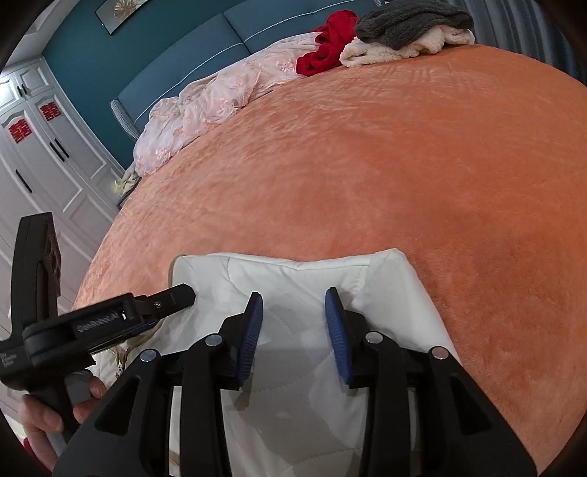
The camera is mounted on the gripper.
the point at (428,280) camera distance	10.5 cm
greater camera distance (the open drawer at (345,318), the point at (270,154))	not in this picture
range to the folded garment at (293,278)	14.5 cm
